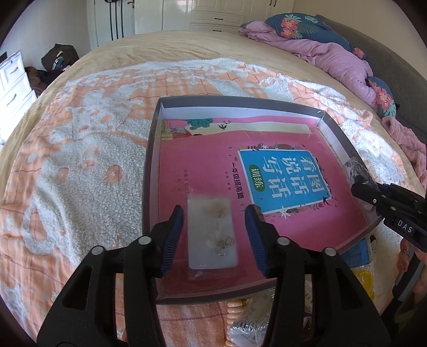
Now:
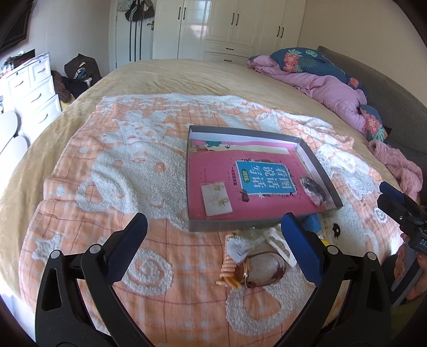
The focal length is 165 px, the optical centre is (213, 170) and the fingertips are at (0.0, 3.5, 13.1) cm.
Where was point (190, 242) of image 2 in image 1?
[169, 315]
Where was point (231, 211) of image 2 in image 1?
[237, 260]
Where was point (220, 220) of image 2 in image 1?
[215, 292]
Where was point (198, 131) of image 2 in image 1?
[175, 106]
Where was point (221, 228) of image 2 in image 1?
[219, 299]
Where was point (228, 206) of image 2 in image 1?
[232, 251]
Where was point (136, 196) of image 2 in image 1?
[78, 234]
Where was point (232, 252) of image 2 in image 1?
[240, 341]
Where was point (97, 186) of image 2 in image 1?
[39, 214]
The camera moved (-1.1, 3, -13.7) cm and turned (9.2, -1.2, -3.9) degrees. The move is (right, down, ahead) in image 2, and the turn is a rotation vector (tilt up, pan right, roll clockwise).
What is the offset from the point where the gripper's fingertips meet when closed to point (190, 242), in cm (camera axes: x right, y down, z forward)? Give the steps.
Match in image 1: (169, 315)
Lens distortion: too large to triangulate
Depth by eye ≈ 21.0 cm
Right of the camera ≈ -3.1 cm
Down from the camera ≈ 9.9 cm
Offset = (right, down, depth) - fingertips = (-3.1, 9.9, 21.0) - (0.0, 3.5, 13.1) = (-3.1, 6.4, 7.9) cm
Would the fingertips close on that exact spot? no
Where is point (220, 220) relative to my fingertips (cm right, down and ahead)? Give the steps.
Match in image 1: (215, 292)
Lens distortion: too large to triangulate
Depth by eye ≈ 20.3 cm
Right of the camera ≈ 0.9 cm
Down from the camera ≈ 6.4 cm
Offset = (right, down, depth) - fingertips = (0.9, 6.4, 20.3) - (0.0, 3.5, 13.1) = (0.9, 2.9, 7.2) cm
Would the fingertips close on that exact spot? no
